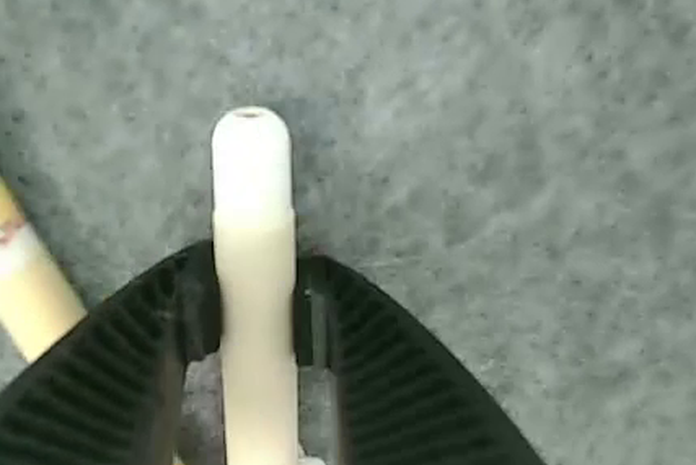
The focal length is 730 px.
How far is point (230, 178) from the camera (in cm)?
10.6
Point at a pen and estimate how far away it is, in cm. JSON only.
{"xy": [250, 185], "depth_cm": 10.5}
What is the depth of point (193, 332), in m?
0.11
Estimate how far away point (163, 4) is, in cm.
10.8
